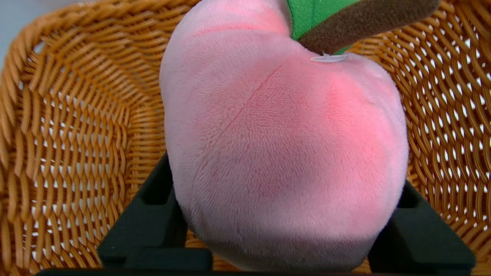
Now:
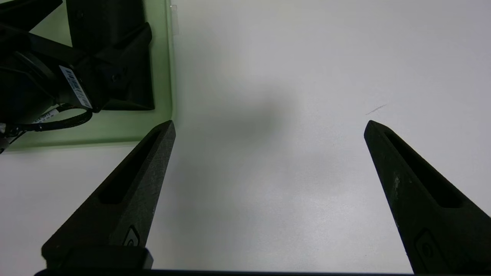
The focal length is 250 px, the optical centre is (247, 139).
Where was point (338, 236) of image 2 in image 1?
out of view
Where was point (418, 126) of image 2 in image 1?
out of view
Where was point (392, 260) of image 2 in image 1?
out of view
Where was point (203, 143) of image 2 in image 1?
out of view
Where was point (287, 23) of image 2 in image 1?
out of view
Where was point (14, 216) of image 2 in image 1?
out of view
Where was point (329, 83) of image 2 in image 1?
out of view
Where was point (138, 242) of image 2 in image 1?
on the gripper
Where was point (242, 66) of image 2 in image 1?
out of view
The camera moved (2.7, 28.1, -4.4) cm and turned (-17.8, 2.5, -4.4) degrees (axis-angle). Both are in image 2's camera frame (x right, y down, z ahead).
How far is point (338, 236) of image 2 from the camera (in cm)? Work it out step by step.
In image 1: out of view, so can't triangulate
Estimated depth: about 24.7 cm
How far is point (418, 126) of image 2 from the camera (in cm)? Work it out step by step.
In image 1: out of view, so can't triangulate
Estimated depth: about 24.2 cm
